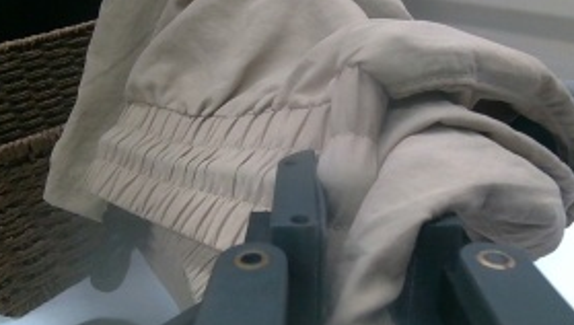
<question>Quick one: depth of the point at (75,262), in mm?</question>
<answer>Its depth is about 334 mm.</answer>
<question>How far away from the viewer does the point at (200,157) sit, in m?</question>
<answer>I'd estimate 0.168 m.</answer>
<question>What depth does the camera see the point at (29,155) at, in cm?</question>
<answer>I'd estimate 28.4 cm.</answer>
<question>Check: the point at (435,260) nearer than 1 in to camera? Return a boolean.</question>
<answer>False</answer>
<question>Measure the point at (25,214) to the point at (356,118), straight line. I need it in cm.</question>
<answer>I get 28.1 cm.</answer>
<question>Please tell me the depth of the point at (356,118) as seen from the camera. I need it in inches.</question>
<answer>Around 3.8 in.</answer>
